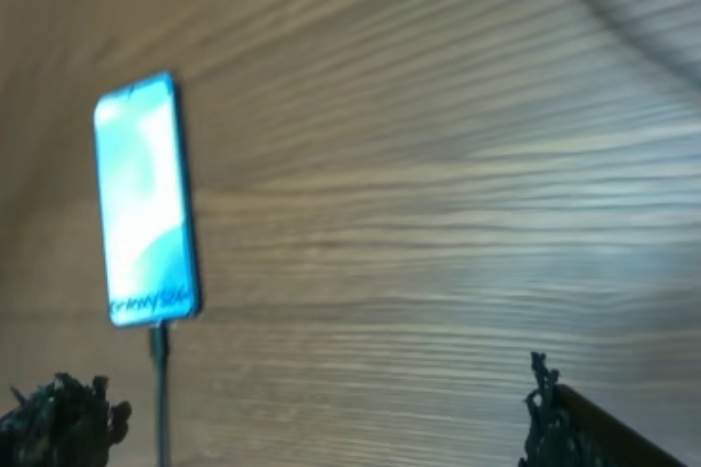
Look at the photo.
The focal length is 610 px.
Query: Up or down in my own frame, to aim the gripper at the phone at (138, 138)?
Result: down
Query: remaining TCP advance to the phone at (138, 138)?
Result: 314 millimetres
